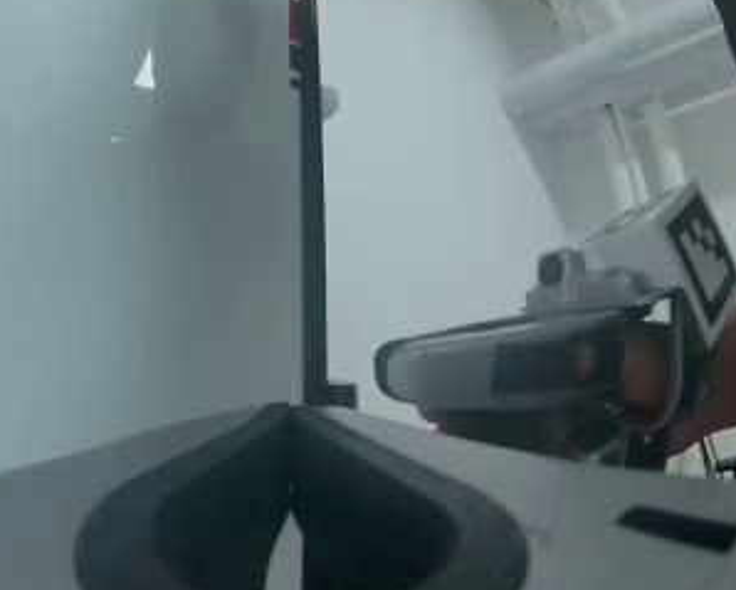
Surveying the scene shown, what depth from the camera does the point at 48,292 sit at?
150 mm

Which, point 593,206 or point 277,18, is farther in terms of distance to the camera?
point 593,206

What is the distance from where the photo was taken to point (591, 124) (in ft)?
5.11

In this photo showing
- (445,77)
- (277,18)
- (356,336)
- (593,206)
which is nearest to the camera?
(277,18)

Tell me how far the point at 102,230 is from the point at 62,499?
0.17 meters

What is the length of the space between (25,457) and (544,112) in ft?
5.83

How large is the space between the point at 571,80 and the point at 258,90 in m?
1.47

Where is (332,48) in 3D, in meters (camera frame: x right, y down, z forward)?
(-0.066, -0.586, 0.765)

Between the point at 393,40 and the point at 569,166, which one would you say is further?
the point at 569,166

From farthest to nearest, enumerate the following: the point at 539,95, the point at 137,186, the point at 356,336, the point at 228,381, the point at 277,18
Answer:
the point at 539,95 > the point at 356,336 > the point at 277,18 > the point at 228,381 > the point at 137,186

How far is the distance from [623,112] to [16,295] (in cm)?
201.4

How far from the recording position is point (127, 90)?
0.18 meters

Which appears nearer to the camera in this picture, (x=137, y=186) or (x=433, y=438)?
(x=433, y=438)

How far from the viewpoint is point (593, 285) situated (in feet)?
0.61

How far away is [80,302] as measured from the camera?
0.16 meters

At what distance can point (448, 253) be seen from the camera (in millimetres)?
1027

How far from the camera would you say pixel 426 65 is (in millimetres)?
1043

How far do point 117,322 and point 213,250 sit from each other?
2.86 inches

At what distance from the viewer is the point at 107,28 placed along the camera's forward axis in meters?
0.16

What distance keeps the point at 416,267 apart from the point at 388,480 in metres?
0.86

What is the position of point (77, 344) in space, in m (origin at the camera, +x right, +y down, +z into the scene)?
(-0.149, 0.032, 0.161)

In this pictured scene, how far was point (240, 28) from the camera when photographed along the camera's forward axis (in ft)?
0.76

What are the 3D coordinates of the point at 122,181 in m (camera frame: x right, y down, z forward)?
(-0.140, -0.062, 0.177)
